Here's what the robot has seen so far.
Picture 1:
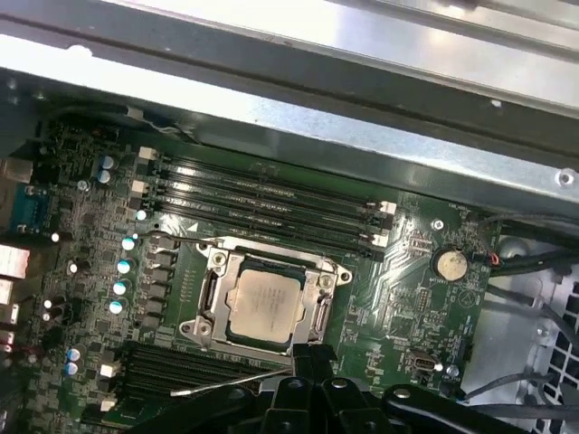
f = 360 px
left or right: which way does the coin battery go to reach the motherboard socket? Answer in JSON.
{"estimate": "left"}
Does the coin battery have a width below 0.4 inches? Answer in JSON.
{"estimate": false}
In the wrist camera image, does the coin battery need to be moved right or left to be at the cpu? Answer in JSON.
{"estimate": "left"}
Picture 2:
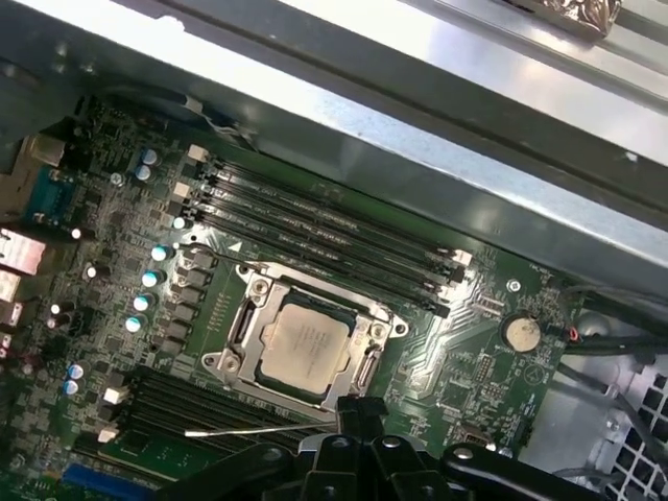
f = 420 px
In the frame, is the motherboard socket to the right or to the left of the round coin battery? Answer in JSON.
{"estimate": "left"}
